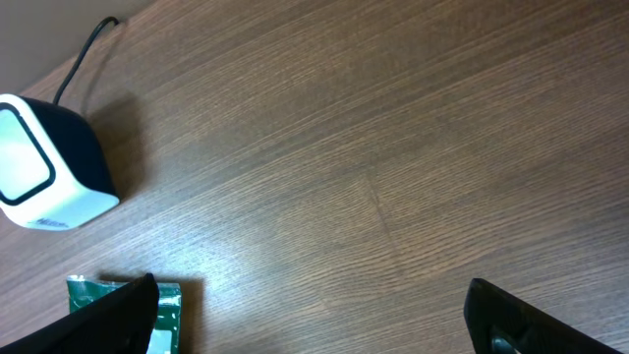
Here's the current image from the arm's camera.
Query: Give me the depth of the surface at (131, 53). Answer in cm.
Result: 37.0 cm.
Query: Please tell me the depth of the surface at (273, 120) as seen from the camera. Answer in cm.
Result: Somewhere near 31.4 cm.
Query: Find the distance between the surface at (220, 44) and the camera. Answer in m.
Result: 0.339 m, roughly.
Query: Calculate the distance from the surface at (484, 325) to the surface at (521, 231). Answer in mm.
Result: It comes to 203 mm.
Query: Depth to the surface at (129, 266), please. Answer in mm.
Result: It's 341 mm away.
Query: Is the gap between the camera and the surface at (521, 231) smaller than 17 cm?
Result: no
